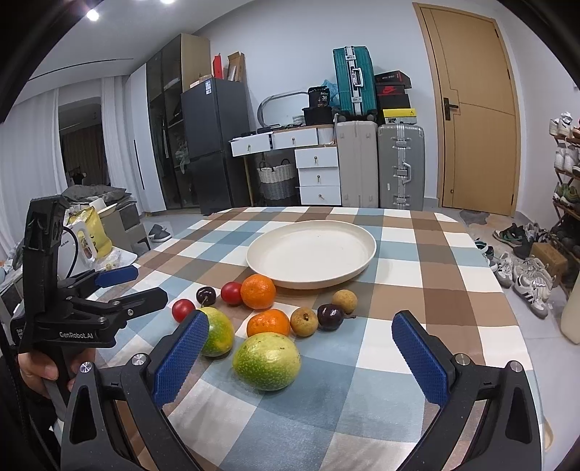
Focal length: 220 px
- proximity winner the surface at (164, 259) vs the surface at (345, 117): The surface at (164, 259).
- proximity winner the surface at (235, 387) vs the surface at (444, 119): The surface at (235, 387).
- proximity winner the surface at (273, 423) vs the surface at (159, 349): The surface at (159, 349).
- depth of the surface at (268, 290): 10.1 inches.
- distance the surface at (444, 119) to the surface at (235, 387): 97.0 inches.
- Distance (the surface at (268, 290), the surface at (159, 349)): 7.5 inches.
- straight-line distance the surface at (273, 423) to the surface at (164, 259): 16.8 inches.
